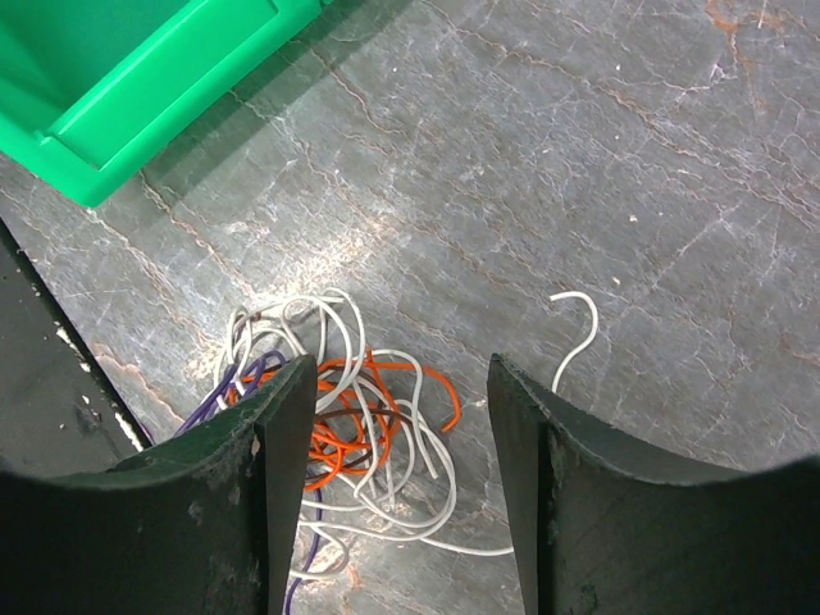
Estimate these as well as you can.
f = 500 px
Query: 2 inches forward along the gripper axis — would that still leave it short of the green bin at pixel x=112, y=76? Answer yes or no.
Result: Yes
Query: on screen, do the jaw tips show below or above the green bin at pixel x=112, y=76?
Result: Below
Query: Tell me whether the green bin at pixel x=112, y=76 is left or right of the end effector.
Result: Left
